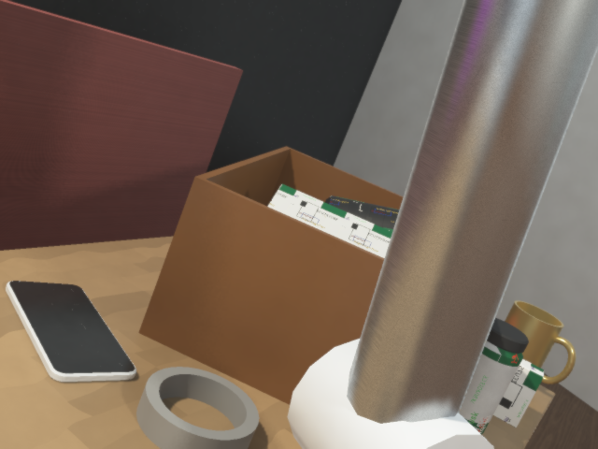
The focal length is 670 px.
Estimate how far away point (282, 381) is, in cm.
64.6
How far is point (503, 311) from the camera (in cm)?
367.4
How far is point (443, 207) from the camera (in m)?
0.337
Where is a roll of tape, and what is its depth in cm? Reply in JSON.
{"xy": [202, 391], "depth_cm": 59.3}
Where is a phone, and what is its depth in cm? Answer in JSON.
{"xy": [69, 333], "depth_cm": 60.2}
